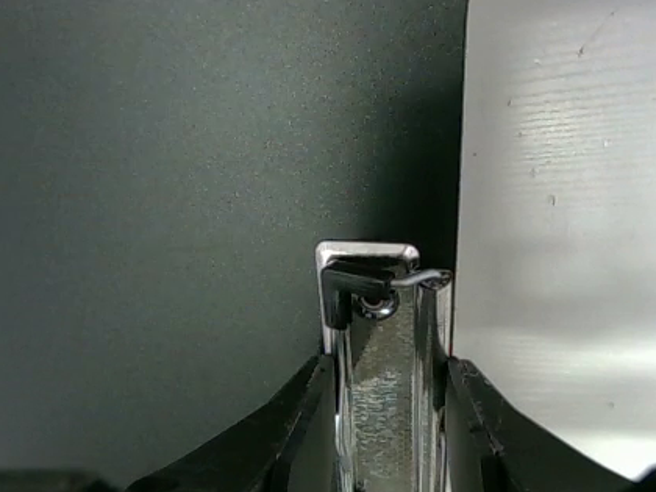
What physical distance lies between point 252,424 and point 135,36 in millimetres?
111

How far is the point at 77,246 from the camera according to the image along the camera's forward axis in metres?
0.19

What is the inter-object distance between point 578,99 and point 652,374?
157 millimetres

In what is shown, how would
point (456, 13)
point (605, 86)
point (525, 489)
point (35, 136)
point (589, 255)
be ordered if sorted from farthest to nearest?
point (589, 255) > point (605, 86) > point (35, 136) > point (456, 13) > point (525, 489)

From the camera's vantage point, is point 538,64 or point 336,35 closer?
point 336,35

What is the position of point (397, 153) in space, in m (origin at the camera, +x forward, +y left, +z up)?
(0.151, -0.017, 0.022)

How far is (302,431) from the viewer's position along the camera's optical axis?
0.306ft

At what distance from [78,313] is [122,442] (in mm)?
48

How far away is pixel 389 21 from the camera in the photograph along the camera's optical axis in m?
0.14

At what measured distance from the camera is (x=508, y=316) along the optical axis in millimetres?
321

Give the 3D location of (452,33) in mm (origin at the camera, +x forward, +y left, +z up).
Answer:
(135, -27, 47)

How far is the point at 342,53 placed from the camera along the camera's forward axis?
14.5cm

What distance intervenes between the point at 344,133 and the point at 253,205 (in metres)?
0.03

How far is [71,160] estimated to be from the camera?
184mm

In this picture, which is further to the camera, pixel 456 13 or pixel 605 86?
pixel 605 86

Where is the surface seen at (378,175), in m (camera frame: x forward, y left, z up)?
(0.154, -0.013, 0.017)

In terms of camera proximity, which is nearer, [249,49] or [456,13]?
[456,13]

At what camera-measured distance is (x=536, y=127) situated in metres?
0.27

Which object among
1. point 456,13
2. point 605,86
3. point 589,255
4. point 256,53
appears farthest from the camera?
point 589,255

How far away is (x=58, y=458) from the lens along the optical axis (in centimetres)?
22.5

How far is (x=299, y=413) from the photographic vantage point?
0.332 feet

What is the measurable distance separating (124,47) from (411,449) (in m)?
0.13
